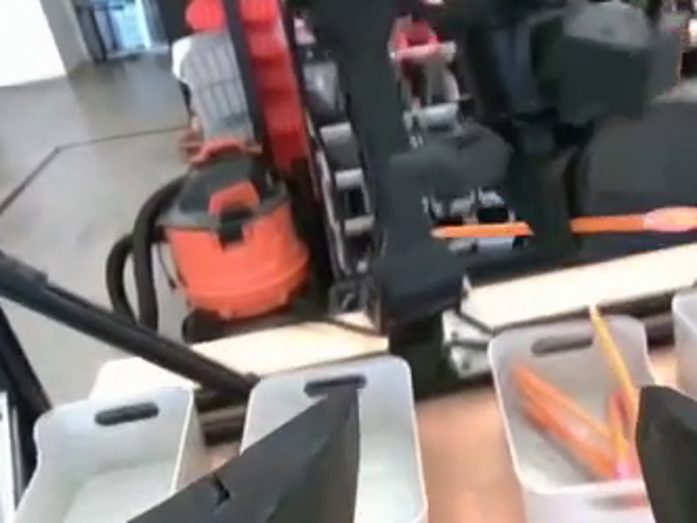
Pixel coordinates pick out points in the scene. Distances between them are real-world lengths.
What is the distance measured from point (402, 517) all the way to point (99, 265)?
9.234 ft

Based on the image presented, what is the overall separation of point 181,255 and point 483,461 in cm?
192.8

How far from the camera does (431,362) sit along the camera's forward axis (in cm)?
65.6

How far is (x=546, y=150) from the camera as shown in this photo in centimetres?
36.0

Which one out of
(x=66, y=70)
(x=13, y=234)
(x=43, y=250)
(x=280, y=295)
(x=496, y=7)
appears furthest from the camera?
(x=66, y=70)

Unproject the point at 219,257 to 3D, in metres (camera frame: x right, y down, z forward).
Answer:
(-0.416, -0.010, 2.315)

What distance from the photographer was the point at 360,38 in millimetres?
546

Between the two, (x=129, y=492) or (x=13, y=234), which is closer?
(x=129, y=492)

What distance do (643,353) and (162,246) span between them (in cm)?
211.1

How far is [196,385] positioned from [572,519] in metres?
0.394

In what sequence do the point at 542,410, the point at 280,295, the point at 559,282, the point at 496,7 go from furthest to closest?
1. the point at 280,295
2. the point at 559,282
3. the point at 542,410
4. the point at 496,7

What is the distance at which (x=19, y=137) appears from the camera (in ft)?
16.557

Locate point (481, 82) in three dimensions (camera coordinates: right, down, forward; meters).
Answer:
(0.071, -0.093, 0.356)

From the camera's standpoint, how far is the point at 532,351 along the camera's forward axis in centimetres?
59.7

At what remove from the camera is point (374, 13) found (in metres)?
0.539

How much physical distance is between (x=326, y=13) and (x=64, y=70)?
5.679 metres

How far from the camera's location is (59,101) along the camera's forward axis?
18.649 ft

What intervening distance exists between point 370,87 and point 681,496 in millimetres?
506

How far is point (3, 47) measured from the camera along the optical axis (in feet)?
18.133

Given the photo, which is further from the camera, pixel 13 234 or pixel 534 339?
pixel 13 234

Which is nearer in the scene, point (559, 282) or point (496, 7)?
point (496, 7)

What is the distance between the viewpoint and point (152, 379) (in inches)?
30.34

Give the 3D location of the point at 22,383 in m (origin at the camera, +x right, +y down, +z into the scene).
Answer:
(-0.277, 0.106, 0.613)
